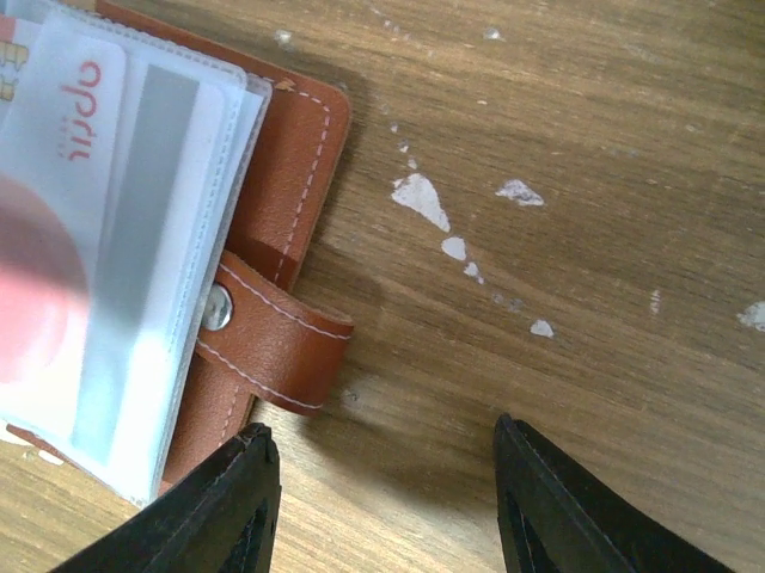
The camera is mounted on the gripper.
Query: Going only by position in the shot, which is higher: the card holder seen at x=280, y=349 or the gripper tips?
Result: In the shot, the card holder seen at x=280, y=349 appears higher than the gripper tips.
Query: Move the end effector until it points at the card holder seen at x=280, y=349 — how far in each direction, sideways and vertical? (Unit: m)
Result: Pointing the fingers straight at the card holder seen at x=280, y=349 calls for a shift of 0.020 meters left and 0.022 meters up.
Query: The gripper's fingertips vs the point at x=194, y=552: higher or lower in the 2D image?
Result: In the 2D image, the gripper's fingertips appear higher than the point at x=194, y=552.
